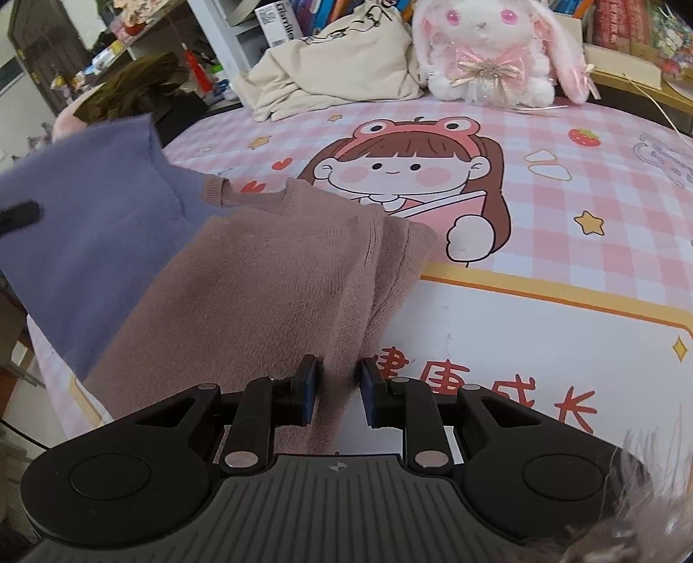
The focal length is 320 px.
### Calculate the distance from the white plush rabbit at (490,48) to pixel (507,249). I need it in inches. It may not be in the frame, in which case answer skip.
9.4

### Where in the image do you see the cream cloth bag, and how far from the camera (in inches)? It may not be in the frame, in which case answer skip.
(342,69), 15.1 in

